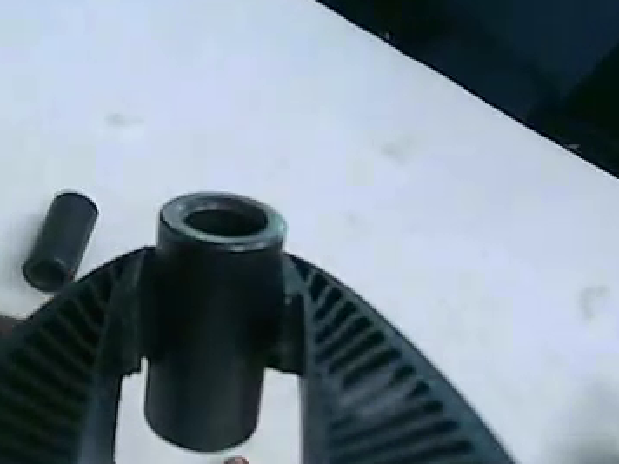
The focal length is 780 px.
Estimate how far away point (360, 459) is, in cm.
8.7
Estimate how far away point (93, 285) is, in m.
0.12
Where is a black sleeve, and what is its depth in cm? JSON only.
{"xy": [212, 350], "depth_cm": 12.0}
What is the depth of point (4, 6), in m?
0.41
